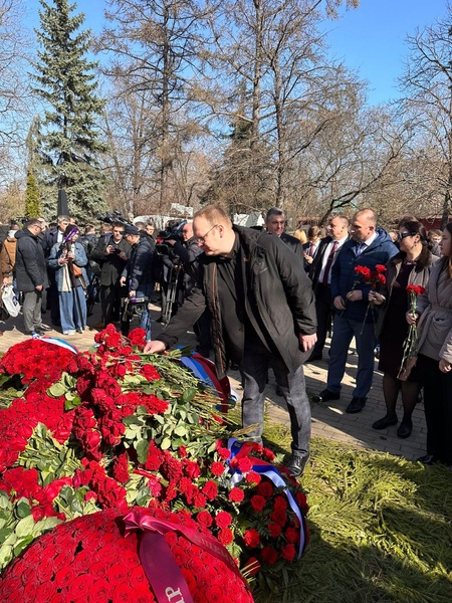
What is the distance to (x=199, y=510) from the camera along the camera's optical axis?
2.39 m

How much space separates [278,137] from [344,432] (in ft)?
34.3

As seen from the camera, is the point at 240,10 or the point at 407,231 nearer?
the point at 407,231

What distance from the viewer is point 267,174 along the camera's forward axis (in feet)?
43.4

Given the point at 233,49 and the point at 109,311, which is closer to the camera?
the point at 109,311

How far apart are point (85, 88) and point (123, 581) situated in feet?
98.5

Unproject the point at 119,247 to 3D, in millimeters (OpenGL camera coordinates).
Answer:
(-1961, 985, -8266)

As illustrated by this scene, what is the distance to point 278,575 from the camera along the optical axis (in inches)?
97.8

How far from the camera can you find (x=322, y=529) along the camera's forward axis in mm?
2924

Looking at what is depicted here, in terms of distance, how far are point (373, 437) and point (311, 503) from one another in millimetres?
1430

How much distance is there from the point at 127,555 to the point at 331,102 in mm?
13336

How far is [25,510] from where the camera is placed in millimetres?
1852

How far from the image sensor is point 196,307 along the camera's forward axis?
344cm

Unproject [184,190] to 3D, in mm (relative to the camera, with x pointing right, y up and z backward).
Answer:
(-2511, 6686, -27156)

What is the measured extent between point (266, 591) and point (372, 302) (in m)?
2.95

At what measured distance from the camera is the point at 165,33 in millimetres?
18203

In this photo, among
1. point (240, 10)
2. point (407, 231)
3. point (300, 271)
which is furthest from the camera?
point (240, 10)

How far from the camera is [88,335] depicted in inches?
324

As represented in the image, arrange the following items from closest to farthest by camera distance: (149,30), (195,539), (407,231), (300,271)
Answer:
1. (195,539)
2. (300,271)
3. (407,231)
4. (149,30)

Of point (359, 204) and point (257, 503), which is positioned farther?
point (359, 204)

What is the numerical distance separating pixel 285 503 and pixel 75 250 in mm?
6746

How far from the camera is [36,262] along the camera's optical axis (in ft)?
25.1

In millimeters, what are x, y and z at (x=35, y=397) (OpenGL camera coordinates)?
(-1029, -519, -2438)
